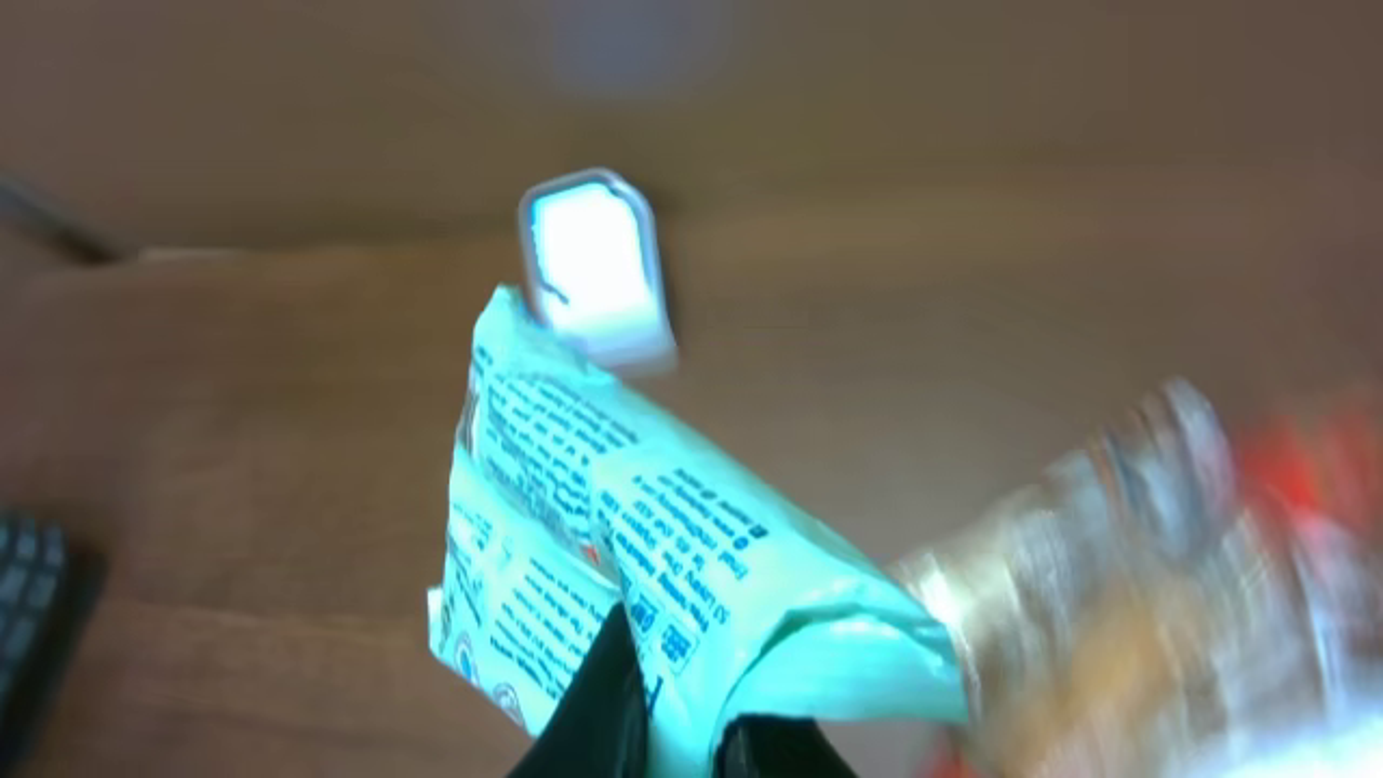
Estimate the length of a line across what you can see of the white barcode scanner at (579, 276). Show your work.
Real size ~ 10.3 cm
Edges: (530, 285), (658, 263)
Size in pixels = sqrt((658 - 530)**2 + (285 - 263)**2) = 130 px
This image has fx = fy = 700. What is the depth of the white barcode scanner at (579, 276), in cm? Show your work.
Depth = focal length * real size / size in pixels = 700 * 10.3 / 130 = 55.5 cm
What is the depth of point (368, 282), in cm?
70.7
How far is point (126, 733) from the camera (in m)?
0.526
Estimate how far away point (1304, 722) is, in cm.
31.9
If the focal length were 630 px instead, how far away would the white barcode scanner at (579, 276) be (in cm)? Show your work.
Depth = focal length * real size / size in pixels = 630 * 10.3 / 130 = 49.9 cm
